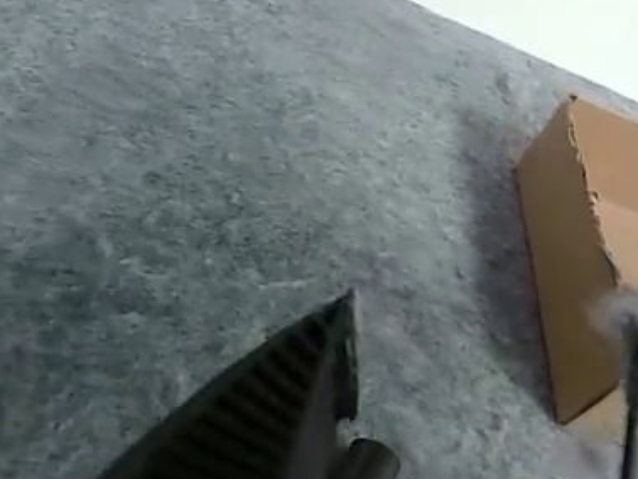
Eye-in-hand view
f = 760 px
- the spot at <404, 317> → the box seen at <573, 257> length: 3.0 inches
- the spot at <414, 434> → the spot at <507, 242> length: 4.6 inches
- the spot at <375, 393> → the spot at <205, 365> length: 2.3 inches
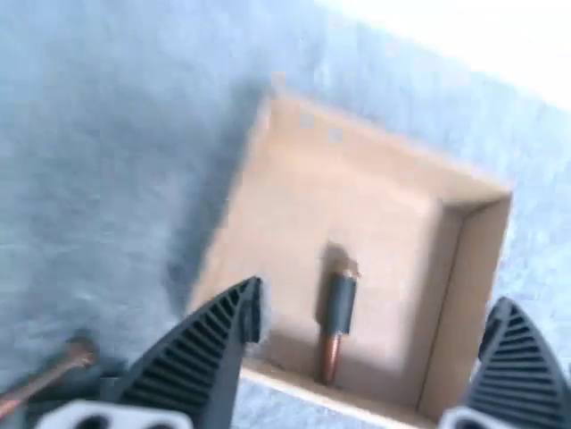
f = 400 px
- the spot at <249, 65> → the sleeve seen at <338, 313> length: 7.0 inches
- the spot at <279, 103> → the cardboard box seen at <464, 269> length: 6.1 inches
- the spot at <204, 97> → the spot at <154, 175> length: 2.5 inches
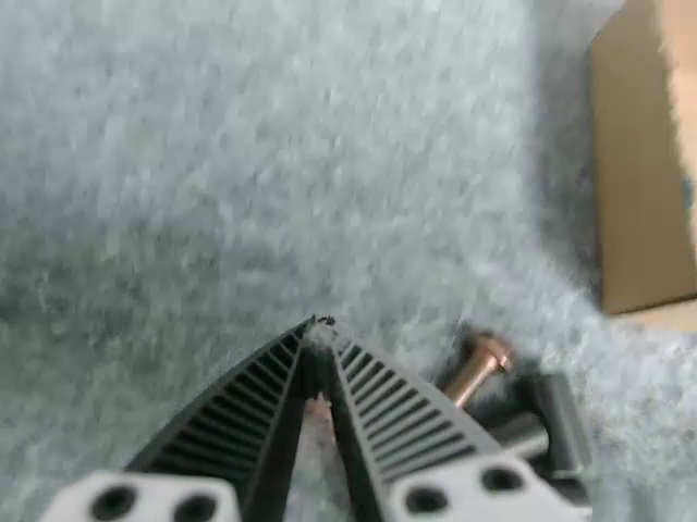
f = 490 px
- the bolt seen at <478, 368> → the spot at <169, 417> length: 4.2 inches
- the spot at <382, 219> → the spot at <472, 226> length: 1.5 inches
- the spot at <511, 492> → the spot at <138, 241> length: 5.9 inches
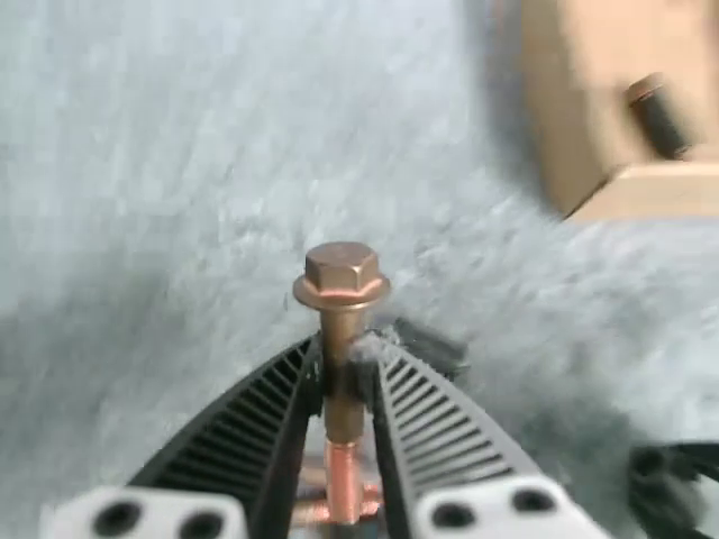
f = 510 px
- the spot at <153, 63> → the spot at <542, 482> length: 11.1 inches
- the spot at <639, 341> → the spot at <18, 389> length: 11.0 inches
- the spot at <538, 53> → the spot at <229, 455> length: 10.6 inches
